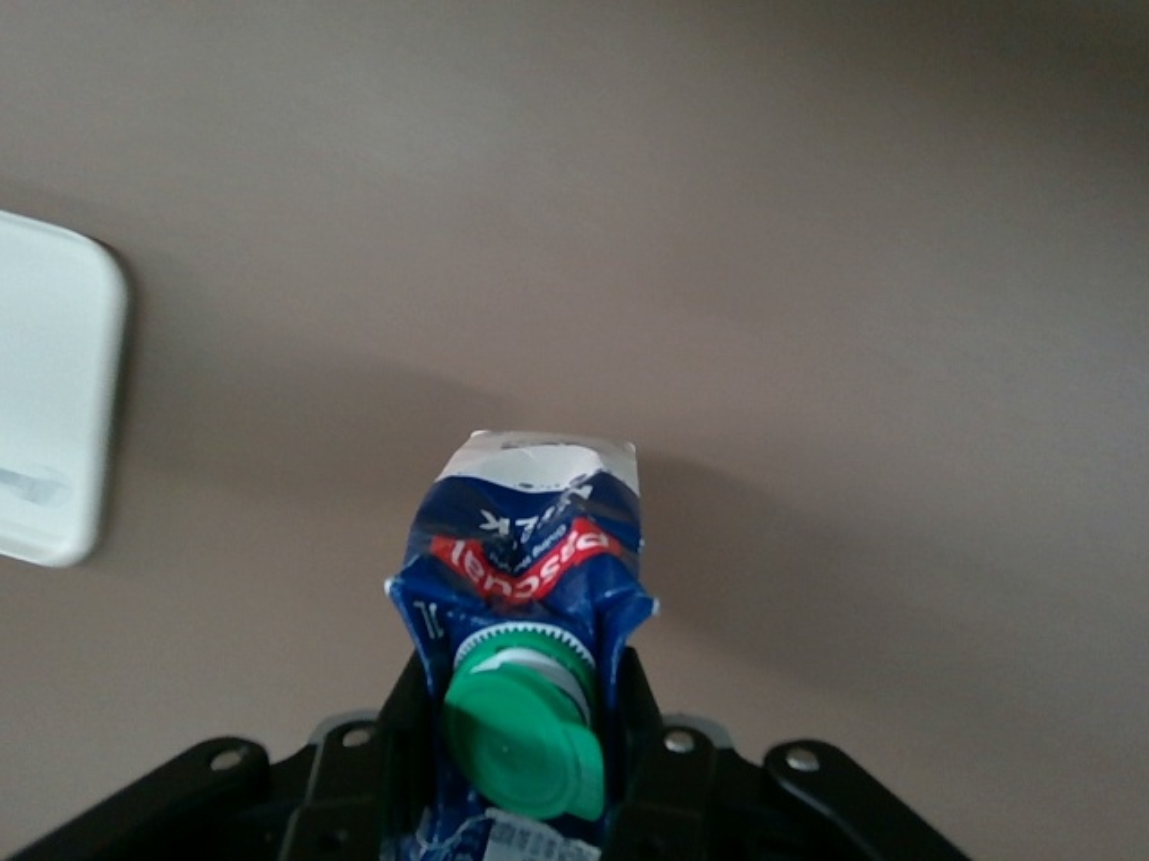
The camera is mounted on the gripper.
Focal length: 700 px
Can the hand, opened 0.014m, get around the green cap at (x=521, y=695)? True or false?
false
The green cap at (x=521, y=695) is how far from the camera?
Around 12.5cm.
